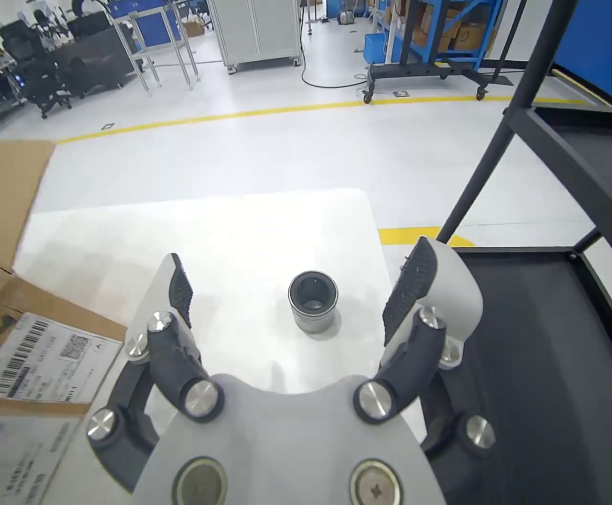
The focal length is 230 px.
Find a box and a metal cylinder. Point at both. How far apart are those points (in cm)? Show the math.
Box: at (470, 34), depth ~ 222.4 cm
Metal cylinder: at (313, 291), depth ~ 26.3 cm
Difference in the image plane ~ 303.2 cm
Depth difference = 222.4 - 26.3 = 196.1 cm
Total distance = sqrt(difference in the image plane**2 + depth difference**2) = sqrt(303.2**2 + 196.1**2) = 361.1 cm
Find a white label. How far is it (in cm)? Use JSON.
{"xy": [49, 360], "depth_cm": 20.0}
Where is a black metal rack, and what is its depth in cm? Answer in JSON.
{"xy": [536, 367], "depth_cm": 38.6}
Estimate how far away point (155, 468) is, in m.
0.045
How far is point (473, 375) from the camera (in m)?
0.398
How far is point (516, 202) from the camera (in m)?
1.154
